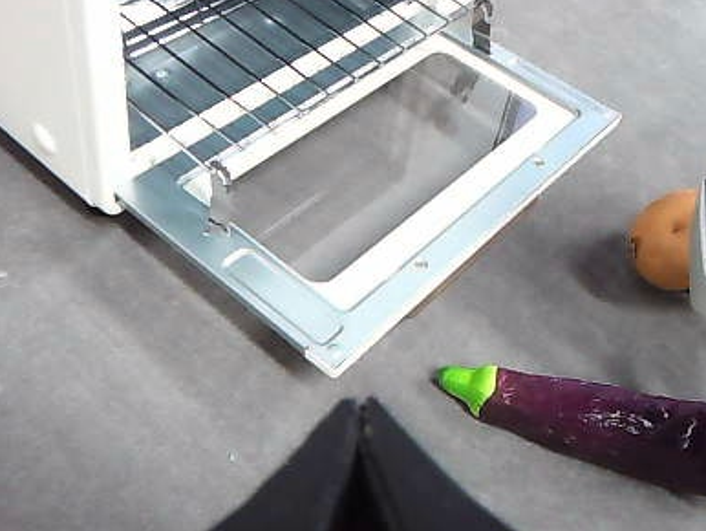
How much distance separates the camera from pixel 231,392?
I'd say 0.429 metres.

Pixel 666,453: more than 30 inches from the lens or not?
No

